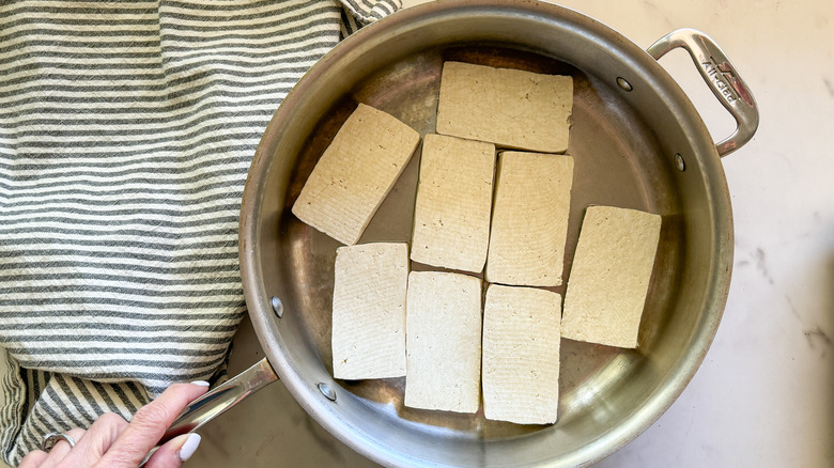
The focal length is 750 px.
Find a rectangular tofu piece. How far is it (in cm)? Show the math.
Location: (611, 276)
Edge pixels: (595, 342), (627, 209)
Size in the image = √((627 - 595)² + (342 - 209)²) = 137 px
True size ≈ 8.6 cm
Depth = focal length · true size / size in the image = 750 · 8.6 / 137 = 47.1 cm
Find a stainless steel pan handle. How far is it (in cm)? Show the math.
Location: (219, 401)
Edge pixels: (139, 465), (272, 367)
Size in the image = √((272 - 139)² + (465 - 367)²) = 165 px
True size ≈ 8.8 cm
Depth = focal length · true size / size in the image = 750 · 8.8 / 165 = 40.0 cm
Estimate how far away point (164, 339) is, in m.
0.434
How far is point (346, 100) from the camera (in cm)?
49.0
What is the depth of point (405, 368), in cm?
47.1
